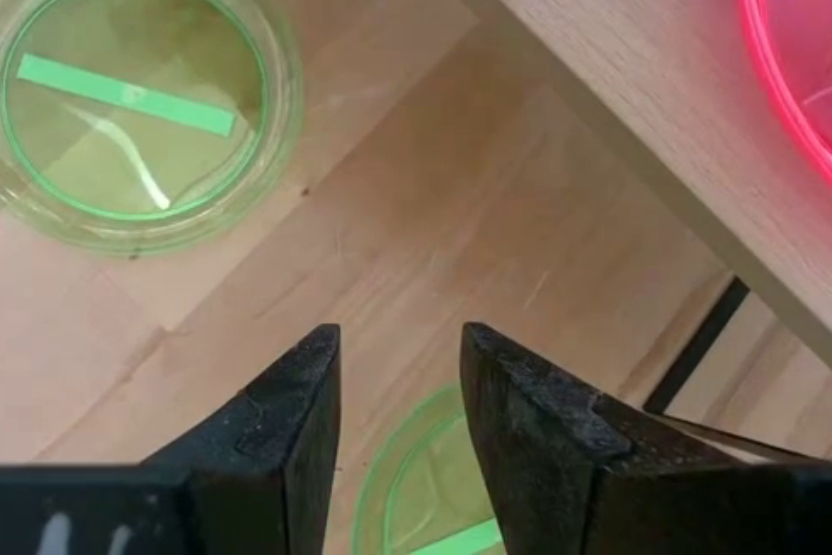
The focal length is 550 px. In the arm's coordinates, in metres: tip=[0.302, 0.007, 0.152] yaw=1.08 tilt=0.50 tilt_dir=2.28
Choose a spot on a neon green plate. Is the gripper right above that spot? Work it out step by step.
Neon green plate: pixel (431, 486)
Where the gripper would land: (321, 332)
Offset right in the image ≈ 0.055 m
Offset up in the image ≈ -0.075 m
Image right, in the arm's axes = (cos(yaw), sin(yaw)) = (cos(1.08), sin(1.08)) = (0.471, 0.882)
Image up, in the arm's axes = (-sin(yaw), cos(yaw)) = (-0.882, 0.471)
Move = offset right × image right + offset up × image up = 0.055 × (0.471, 0.882) + (-0.075) × (-0.882, 0.471) = (0.092, 0.013) m
Target = tip + move = (0.302, 0.007) + (0.092, 0.013) = (0.394, 0.020) m
Distance to move = √(0.092² + 0.013²) = 0.093 m
Lined up (within 0.02 m)? 0.093 ≥ 0.02, so no
